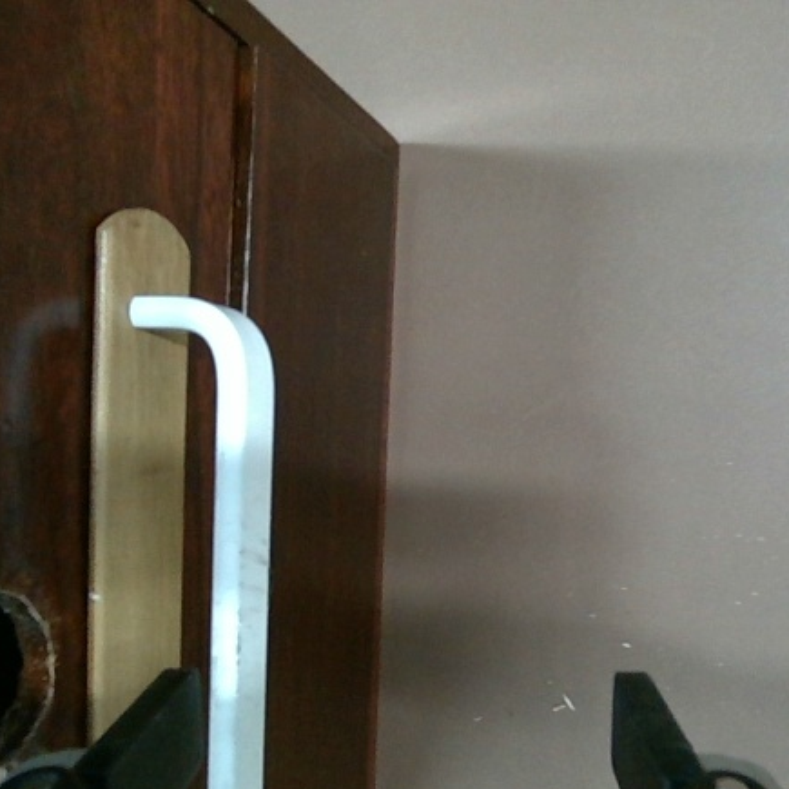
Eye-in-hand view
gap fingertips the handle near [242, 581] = 4.9 cm
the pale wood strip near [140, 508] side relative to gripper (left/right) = left
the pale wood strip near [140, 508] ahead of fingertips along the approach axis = 0.8 cm
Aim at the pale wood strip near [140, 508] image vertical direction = up
